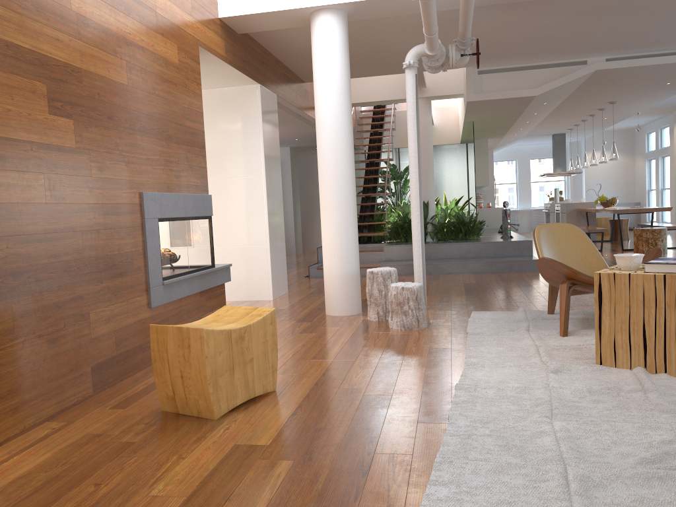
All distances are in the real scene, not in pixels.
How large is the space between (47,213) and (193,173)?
1687 mm

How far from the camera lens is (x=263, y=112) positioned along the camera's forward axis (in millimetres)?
6173

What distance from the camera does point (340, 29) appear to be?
4.97m

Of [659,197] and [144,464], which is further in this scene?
[659,197]

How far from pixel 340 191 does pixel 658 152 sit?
40.0 ft

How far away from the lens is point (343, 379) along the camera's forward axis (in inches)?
126

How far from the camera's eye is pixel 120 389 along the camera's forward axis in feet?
10.5

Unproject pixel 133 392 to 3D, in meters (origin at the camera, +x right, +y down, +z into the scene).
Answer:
(-1.10, 0.75, 3.15)

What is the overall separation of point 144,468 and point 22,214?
1291 millimetres

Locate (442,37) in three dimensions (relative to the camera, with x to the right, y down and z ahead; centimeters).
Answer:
(112, -231, 628)

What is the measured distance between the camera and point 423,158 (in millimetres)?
9006

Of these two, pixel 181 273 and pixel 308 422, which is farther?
pixel 181 273

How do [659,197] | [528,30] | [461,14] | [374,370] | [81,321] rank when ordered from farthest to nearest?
[659,197]
[528,30]
[461,14]
[374,370]
[81,321]

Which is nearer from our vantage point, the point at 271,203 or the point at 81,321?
the point at 81,321

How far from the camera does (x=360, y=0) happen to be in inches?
189

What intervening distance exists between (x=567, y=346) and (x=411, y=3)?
3102mm

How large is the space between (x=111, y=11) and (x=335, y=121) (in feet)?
6.78

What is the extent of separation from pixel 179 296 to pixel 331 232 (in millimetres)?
1518

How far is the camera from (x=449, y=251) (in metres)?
8.43

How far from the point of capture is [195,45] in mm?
4542

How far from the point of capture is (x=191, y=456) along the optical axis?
2266 millimetres

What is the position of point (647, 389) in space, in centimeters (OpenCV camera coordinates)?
(143, 63, 270)

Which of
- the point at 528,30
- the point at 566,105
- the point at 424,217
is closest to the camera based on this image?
the point at 528,30
